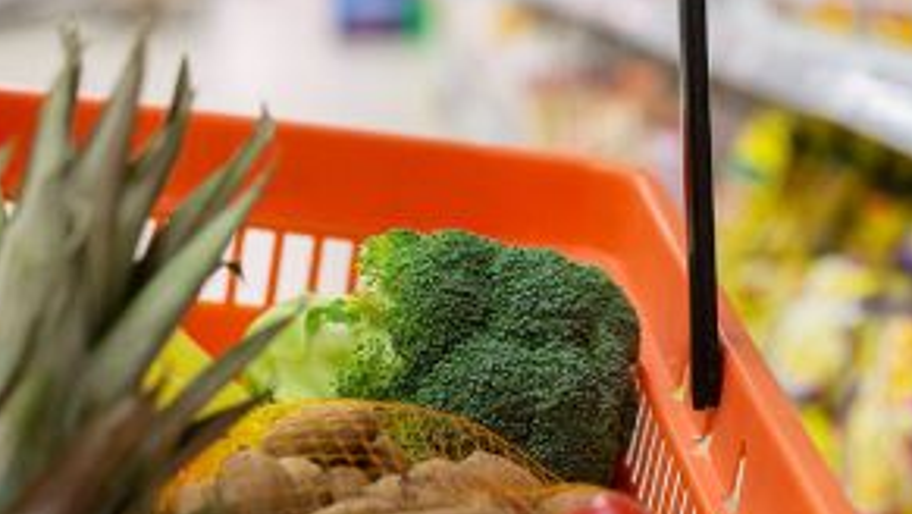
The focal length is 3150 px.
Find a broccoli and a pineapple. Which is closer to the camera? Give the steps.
Broccoli: at (477, 343), depth ~ 105.4 cm
Pineapple: at (36, 352), depth ~ 82.3 cm
Depths: 82.3 < 105.4
Answer: pineapple
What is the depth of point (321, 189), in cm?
121.4
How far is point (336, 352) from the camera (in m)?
1.06
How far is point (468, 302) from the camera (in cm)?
107.1
